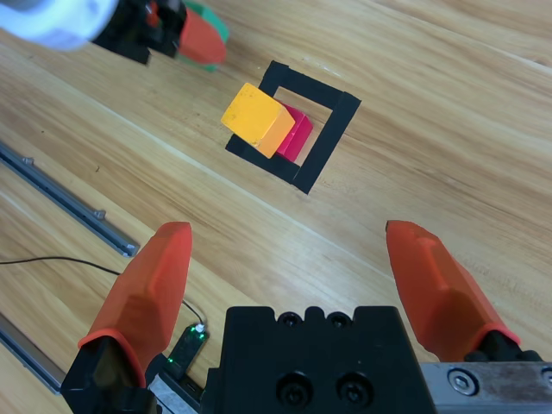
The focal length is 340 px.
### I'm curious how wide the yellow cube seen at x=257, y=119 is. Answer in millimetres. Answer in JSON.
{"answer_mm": 52}

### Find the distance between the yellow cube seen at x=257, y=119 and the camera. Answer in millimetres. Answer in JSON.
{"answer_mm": 261}

